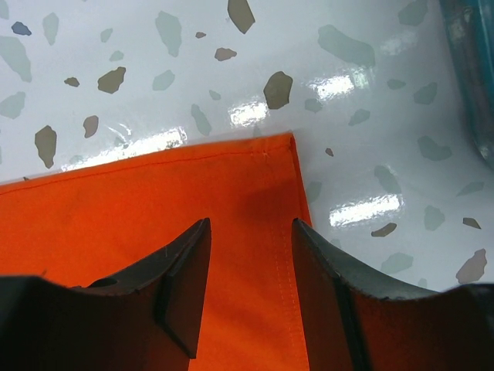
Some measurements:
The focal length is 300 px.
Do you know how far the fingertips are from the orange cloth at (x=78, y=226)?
115 mm.
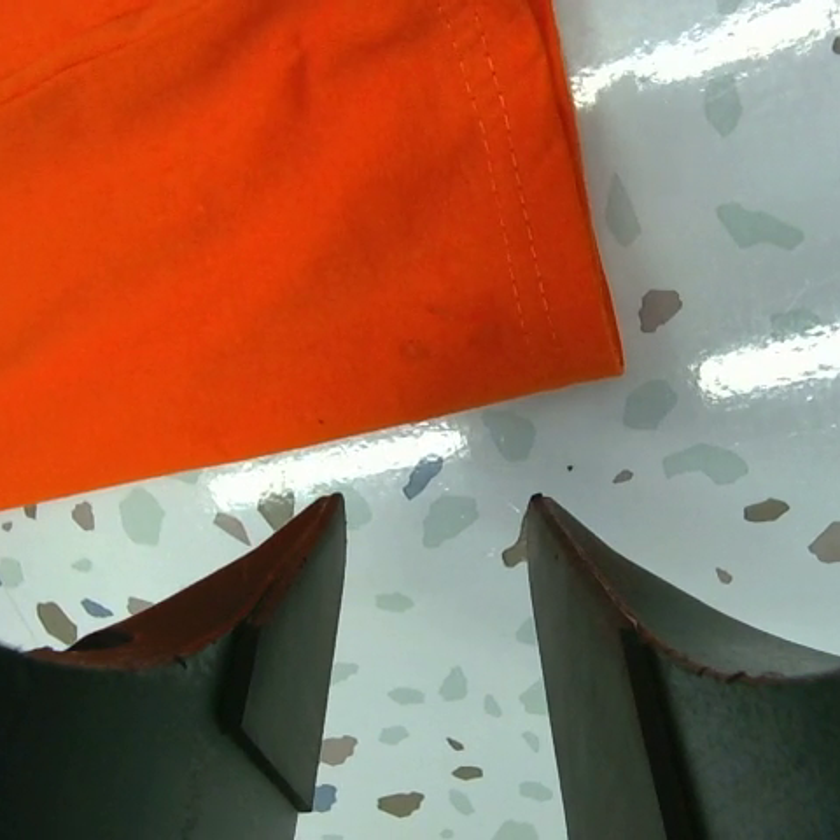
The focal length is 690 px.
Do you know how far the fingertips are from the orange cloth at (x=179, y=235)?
98 mm.
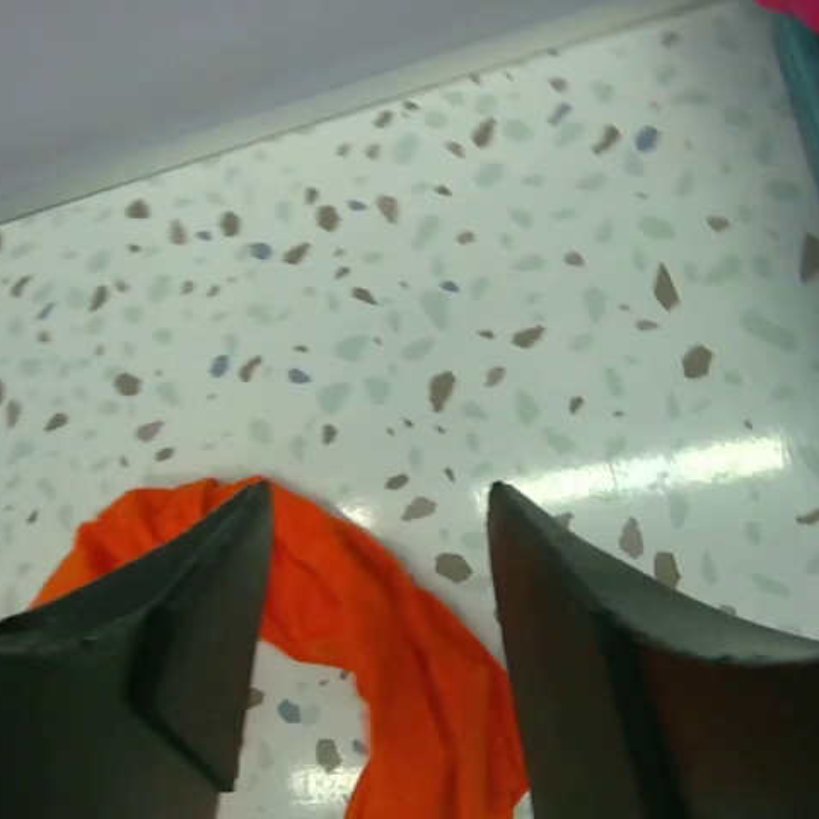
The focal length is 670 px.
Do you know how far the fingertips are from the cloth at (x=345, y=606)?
227 mm.
